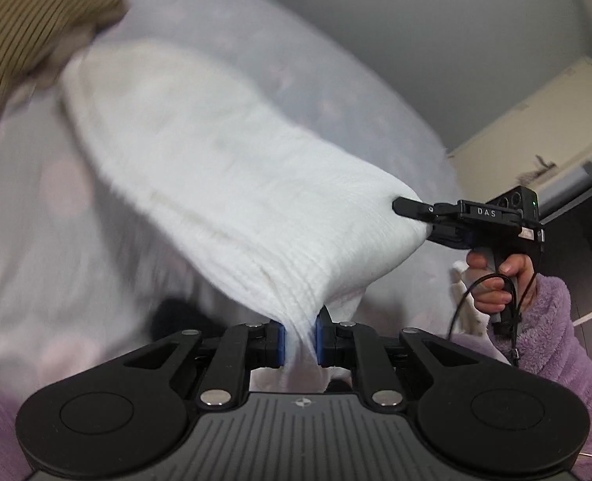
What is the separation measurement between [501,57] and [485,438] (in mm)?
2451

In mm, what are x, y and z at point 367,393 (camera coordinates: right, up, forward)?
(17, -36, 60)

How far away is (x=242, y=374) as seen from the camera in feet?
0.23

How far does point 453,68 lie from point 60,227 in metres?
2.29

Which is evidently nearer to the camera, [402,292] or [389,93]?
[402,292]

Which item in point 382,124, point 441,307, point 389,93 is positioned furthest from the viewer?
point 389,93

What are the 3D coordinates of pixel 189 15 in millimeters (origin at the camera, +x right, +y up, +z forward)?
(-252, 524, 497)

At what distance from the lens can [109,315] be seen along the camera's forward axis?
21.4 cm

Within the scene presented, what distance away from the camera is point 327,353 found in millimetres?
95

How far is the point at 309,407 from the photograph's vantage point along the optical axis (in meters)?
0.06

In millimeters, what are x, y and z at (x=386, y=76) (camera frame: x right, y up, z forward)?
(624, 1147, 1748)

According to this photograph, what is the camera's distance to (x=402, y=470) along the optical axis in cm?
3.8

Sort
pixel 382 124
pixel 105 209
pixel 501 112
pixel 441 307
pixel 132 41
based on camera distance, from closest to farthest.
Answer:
pixel 105 209
pixel 132 41
pixel 441 307
pixel 382 124
pixel 501 112

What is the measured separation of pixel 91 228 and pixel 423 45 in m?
2.11

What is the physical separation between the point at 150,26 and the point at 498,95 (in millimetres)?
2404

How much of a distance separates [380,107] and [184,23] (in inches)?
28.26

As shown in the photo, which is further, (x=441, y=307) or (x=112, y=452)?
(x=441, y=307)

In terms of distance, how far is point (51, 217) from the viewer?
0.678 ft

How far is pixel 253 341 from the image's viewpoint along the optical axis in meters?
0.10

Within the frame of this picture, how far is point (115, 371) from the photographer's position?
0.06m

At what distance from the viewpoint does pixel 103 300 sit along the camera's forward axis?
216 mm

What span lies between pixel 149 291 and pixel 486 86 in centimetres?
245.8
